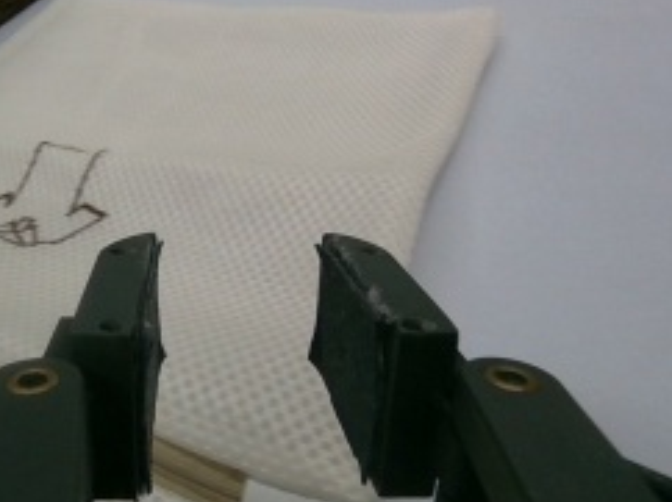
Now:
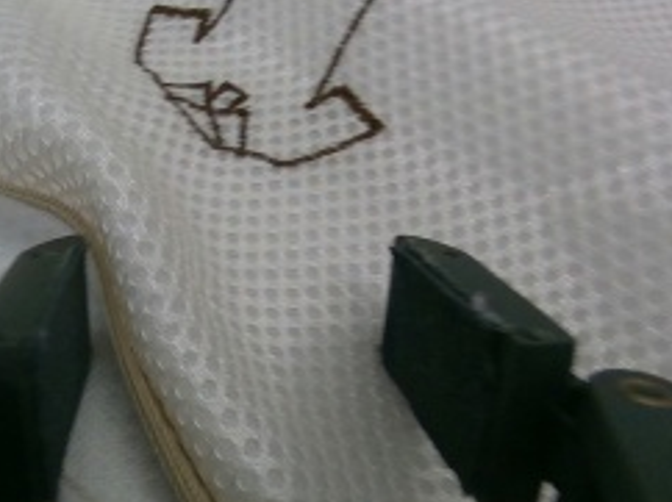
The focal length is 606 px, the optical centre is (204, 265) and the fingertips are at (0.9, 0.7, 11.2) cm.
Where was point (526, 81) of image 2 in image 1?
[178, 177]
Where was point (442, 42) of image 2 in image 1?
[129, 173]
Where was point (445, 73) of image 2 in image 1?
[133, 185]
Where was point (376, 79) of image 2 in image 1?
[99, 196]
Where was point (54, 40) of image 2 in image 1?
out of view
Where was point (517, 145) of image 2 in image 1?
[177, 203]
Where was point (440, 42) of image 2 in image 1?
[127, 174]
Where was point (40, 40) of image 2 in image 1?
out of view
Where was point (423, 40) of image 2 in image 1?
[118, 175]
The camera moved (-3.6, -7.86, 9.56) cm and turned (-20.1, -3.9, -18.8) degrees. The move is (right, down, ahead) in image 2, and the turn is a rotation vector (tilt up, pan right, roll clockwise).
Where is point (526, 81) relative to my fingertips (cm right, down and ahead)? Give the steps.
Same point in image 1: (178, 177)
Lens distortion: small
Corrected for the turn = (178, 177) rotated by (20.1, 3.9, 18.8) degrees = (290, -55)
Parallax in x = 290 - 526 = -236 px
Pixels from centre = 290 - 204 = 86 px
Depth = (focal length · move right - pixels from centre · move ahead) / parallax = (606 · (-3.6) - 86 · 9.56) / (-236) = (-2181.6 - 822.16) / (-236) = -3003.76 / (-236) = 12.7 cm
Right of the camera = (x - centre x) · depth / focal length = (526 - 204) · 12.7 / 606 = 6.7 cm
Down from the camera = (y - centre y) · depth / focal length = (81 - 265) · 12.7 / 606 = -3.9 cm
Offset = (right, down, depth) - fingertips = (6.7, -3.9, 12.7) - (0.9, 0.7, 11.2) = (5.8, -4.6, 1.5) cm
Between the fingers? no
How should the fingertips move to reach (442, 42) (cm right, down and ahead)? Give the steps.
Same point in image 1: (129, 173)
Lens distortion: small
Corrected for the turn = (129, 173) rotated by (20.1, 3.9, 18.8) degrees = (239, -78)
Parallax in x = 239 - 442 = -203 px
Pixels from centre = 239 - 204 = 35 px
Depth = (focal length · move right - pixels from centre · move ahead) / parallax = (606 · (-3.6) - 35 · 9.56) / (-203) = (-2181.6 - 334.6) / (-203) = -2516.2 / (-203) = 12.4 cm
Right of the camera = (x - centre x) · depth / focal length = (442 - 204) · 12.4 / 606 = 4.9 cm
Down from the camera = (y - centre y) · depth / focal length = (42 - 265) · 12.4 / 606 = -4.6 cm
Offset = (right, down, depth) - fingertips = (4.9, -4.6, 12.4) - (0.9, 0.7, 11.2) = (4.0, -5.3, 1.2) cm
Between the fingers? no
